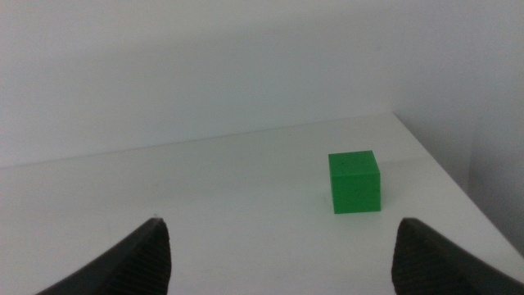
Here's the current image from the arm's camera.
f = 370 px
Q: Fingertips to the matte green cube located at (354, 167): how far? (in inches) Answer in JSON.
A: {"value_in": 11}
